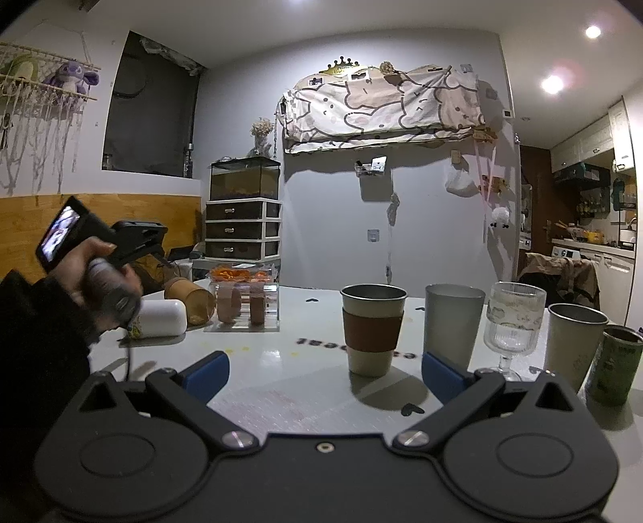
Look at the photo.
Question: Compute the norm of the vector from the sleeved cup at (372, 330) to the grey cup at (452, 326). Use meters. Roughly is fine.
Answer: Around 0.09 meters.

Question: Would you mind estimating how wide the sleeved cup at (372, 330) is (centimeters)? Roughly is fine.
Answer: Around 7 centimeters.

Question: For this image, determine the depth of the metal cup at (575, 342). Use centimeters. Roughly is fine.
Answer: Around 23 centimeters.

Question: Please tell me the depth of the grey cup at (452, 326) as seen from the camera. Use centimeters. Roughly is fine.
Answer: Around 31 centimeters.

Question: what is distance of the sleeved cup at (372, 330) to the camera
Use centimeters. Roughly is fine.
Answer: Around 34 centimeters.

